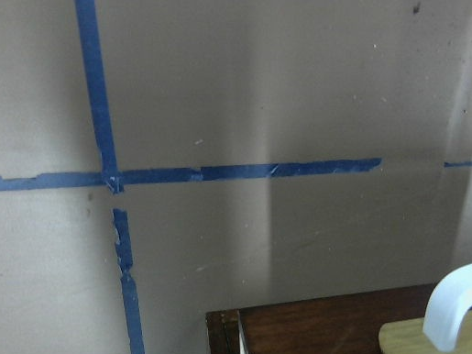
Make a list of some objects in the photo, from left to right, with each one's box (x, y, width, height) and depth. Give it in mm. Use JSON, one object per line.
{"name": "blue tape", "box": [75, 0, 49, 194], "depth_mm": 243}
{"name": "blue tape", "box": [122, 158, 260, 26], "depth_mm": 281}

